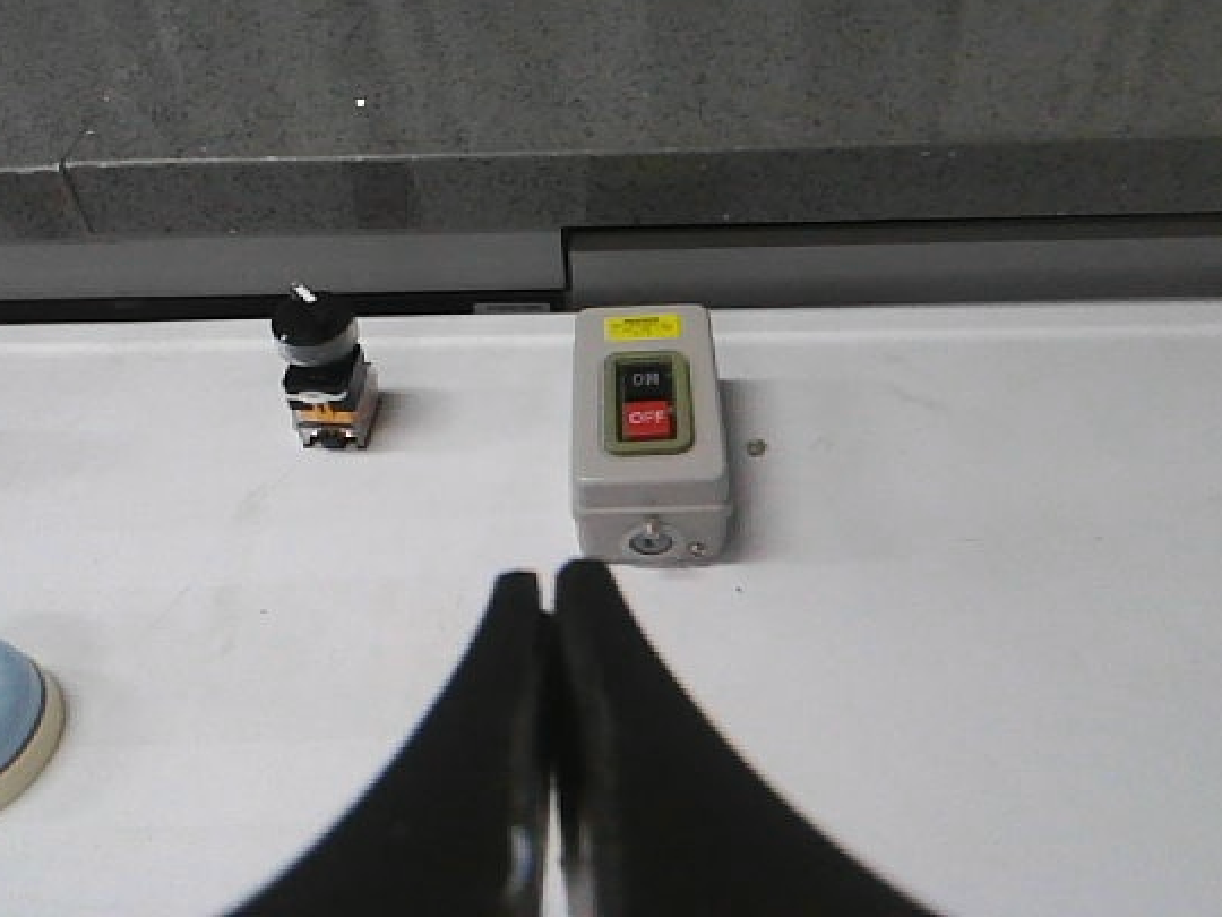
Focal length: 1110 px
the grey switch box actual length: 0.107m.
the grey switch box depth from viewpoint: 0.408m.
